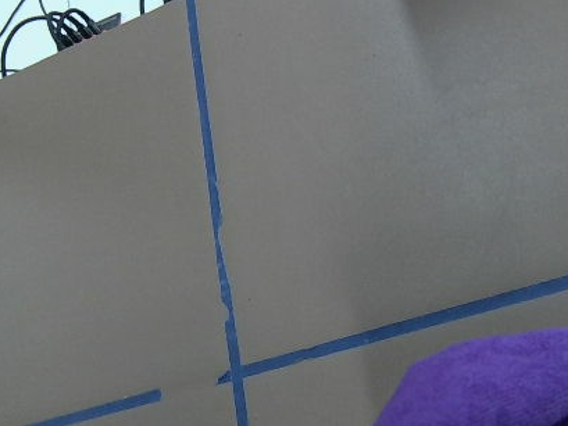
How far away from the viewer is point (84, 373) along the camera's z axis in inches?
23.08

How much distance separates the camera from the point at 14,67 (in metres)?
0.912

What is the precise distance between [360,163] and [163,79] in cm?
24.1

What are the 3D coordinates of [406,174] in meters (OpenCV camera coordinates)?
(0.100, -0.032, 0.521)

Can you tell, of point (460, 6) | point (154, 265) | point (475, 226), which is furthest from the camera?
point (154, 265)

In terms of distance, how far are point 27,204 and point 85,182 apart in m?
0.073

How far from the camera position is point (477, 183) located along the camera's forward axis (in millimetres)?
494

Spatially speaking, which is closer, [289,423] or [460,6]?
[289,423]

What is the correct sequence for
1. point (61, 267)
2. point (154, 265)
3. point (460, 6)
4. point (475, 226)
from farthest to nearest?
point (61, 267) > point (154, 265) > point (460, 6) > point (475, 226)

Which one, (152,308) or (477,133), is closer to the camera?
(477,133)

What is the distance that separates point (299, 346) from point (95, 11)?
0.591 meters

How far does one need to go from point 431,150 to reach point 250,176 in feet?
0.538

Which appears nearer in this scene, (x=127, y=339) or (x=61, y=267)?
(x=127, y=339)

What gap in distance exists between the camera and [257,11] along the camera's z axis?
0.641 metres

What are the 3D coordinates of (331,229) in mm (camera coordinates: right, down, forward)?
(39, 14, 533)

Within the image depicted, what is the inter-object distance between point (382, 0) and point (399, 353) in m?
0.319

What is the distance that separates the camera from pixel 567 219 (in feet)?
1.502

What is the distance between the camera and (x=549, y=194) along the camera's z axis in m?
0.469

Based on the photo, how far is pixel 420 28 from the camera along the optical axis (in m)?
0.560

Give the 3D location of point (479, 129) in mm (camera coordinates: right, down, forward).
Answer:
(157, -67, 507)

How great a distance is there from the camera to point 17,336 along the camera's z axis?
0.630m

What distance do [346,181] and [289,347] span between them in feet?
0.479

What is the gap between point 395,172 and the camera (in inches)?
20.70
